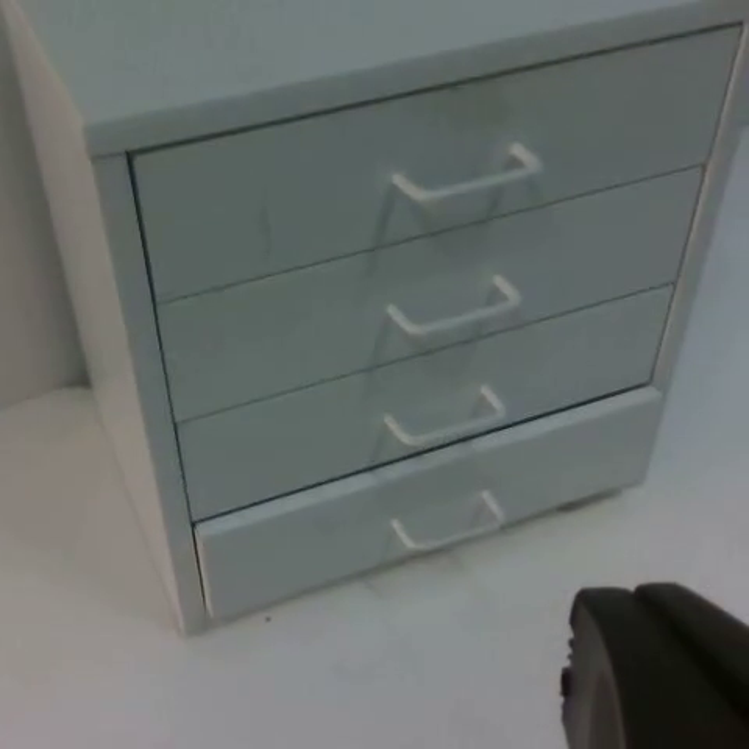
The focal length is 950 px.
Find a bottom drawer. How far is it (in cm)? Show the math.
Pixel: (297, 546)
Edge pixels: (203, 574), (656, 432)
Size in the image = √((656 - 203)² + (574 - 432)²) = 475 px
Actual size ≈ 31.8 cm
Depth = focal length · actual size / size in the image = 950 · 31.8 / 475 = 63.6 cm
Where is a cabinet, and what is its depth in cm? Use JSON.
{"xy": [220, 94], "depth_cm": 41.3}
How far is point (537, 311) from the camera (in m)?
0.550
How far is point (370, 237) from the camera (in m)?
0.478
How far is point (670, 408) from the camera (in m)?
0.754
